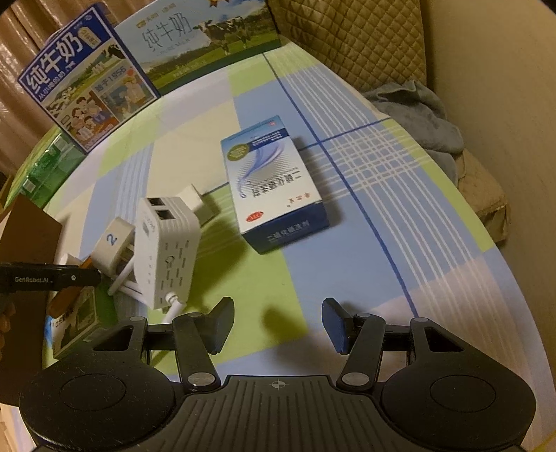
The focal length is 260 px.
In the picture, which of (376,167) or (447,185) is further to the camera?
(376,167)

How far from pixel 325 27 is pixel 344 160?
450 millimetres

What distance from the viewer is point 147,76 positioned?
432 mm

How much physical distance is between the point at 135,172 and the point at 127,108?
9.11 inches

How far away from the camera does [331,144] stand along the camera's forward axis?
26.3 cm

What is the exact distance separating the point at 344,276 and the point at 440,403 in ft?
0.500

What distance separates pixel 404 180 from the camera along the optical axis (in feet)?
0.710

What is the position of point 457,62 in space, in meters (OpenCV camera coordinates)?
(0.498, -0.469, 0.500)

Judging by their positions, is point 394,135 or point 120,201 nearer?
point 394,135

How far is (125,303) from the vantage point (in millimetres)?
244

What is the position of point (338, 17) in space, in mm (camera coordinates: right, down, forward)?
(140, -492, 459)

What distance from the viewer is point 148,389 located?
0.154ft

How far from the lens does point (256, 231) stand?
193 mm

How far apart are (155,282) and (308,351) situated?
0.124 metres

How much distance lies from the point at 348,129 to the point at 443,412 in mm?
275

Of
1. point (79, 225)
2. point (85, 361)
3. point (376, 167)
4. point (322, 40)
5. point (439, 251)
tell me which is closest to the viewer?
point (85, 361)

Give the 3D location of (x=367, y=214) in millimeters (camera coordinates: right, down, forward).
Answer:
(74, -10, 211)

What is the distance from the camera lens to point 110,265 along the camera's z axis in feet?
0.775

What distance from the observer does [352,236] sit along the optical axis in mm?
206

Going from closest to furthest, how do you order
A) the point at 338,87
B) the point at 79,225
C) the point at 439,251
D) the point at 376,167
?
the point at 439,251 → the point at 376,167 → the point at 338,87 → the point at 79,225

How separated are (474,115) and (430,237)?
66.9cm

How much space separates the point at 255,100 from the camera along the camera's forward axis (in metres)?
0.348

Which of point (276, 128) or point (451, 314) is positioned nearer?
point (451, 314)
